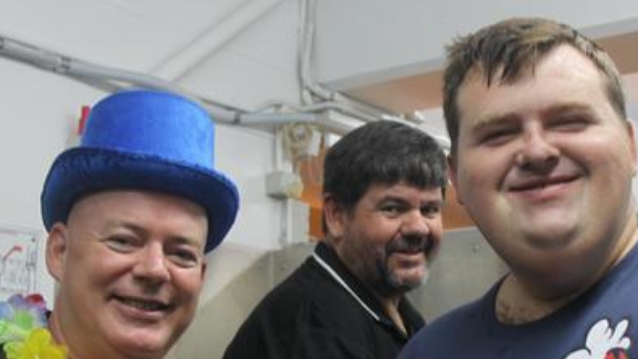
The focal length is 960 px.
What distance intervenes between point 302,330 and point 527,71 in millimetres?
767

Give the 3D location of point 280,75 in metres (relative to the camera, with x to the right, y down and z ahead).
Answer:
(-0.13, -0.35, 3.28)

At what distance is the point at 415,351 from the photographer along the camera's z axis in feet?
3.80

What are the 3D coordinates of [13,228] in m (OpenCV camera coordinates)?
(-0.75, 0.12, 2.44)

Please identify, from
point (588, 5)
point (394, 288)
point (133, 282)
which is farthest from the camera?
point (588, 5)

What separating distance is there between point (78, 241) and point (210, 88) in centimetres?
179

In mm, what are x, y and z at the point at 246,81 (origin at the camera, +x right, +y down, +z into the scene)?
(-234, -316, 3148)

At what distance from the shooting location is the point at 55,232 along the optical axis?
52.2 inches

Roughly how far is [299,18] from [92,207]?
2.20m

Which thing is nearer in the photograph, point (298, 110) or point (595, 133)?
point (595, 133)

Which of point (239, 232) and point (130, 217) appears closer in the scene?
point (130, 217)

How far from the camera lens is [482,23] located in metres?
2.97

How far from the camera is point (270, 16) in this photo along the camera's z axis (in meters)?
3.28

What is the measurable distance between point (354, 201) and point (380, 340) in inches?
12.2

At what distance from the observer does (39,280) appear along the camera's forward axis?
2466 mm

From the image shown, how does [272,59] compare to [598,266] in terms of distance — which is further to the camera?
[272,59]

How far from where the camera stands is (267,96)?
322 cm

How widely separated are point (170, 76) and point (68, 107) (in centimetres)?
34

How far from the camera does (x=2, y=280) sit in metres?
2.38

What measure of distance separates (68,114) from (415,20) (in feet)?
3.83

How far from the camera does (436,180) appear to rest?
1.88 meters

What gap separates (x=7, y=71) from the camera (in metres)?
2.49

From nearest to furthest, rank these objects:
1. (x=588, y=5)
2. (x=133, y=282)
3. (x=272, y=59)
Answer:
(x=133, y=282) → (x=588, y=5) → (x=272, y=59)
